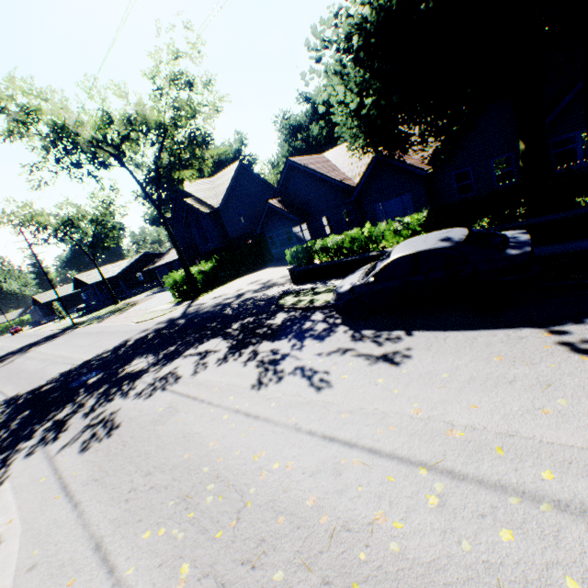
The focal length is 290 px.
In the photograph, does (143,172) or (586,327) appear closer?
(586,327)

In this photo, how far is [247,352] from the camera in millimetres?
8836

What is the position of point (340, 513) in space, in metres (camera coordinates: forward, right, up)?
(3.30, 0.52, -2.46)

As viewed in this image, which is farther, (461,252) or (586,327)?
(461,252)

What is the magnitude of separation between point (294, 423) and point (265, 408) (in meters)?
0.91

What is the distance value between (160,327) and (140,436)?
1143cm

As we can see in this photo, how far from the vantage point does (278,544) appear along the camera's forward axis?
3.21 metres

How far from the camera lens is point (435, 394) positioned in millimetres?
4539

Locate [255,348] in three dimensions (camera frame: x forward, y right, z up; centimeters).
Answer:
(889, -115, -165)

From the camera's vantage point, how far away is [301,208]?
82.9 feet

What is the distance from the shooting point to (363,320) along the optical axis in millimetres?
8156

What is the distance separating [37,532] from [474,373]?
24.2ft

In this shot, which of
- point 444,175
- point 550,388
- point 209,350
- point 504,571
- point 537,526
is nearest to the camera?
point 504,571

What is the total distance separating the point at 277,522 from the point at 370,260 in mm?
10349

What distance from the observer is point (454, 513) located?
292 centimetres

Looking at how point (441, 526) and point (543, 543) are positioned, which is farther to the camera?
point (441, 526)

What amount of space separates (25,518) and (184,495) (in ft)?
10.8

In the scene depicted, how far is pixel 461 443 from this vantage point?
142 inches

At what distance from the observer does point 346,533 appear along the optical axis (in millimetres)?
3080

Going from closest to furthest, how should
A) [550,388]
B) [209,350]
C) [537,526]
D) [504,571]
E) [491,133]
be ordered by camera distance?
[504,571] < [537,526] < [550,388] < [209,350] < [491,133]

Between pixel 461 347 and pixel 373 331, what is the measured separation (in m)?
2.19

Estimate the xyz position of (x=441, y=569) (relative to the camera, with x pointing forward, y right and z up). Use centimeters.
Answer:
(255, 128, -238)

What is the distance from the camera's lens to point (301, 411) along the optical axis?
5273 millimetres
